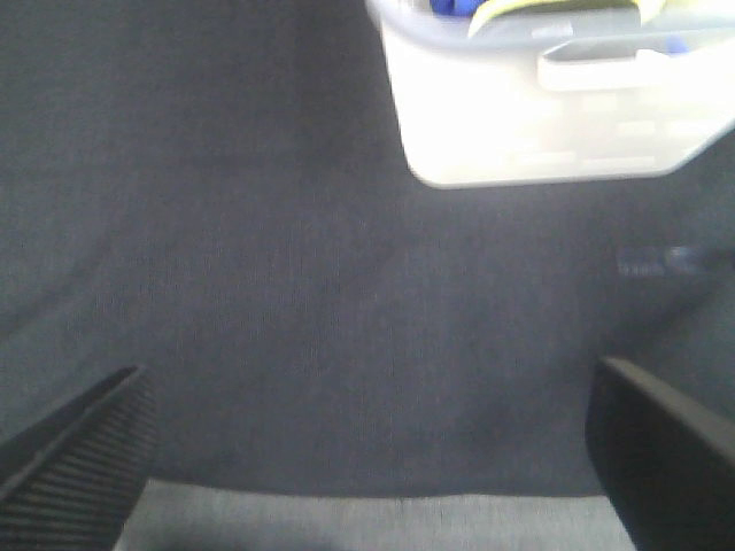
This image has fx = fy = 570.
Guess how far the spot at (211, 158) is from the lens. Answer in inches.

About 19.1 inches.

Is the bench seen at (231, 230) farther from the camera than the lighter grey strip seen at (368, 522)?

Yep.

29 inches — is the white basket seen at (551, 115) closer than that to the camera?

Yep.

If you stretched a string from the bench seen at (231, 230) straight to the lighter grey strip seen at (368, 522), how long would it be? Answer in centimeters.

About 23.9 centimeters.

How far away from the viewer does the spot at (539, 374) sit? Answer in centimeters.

About 40.3 centimeters.

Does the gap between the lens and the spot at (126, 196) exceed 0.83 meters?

Nope.

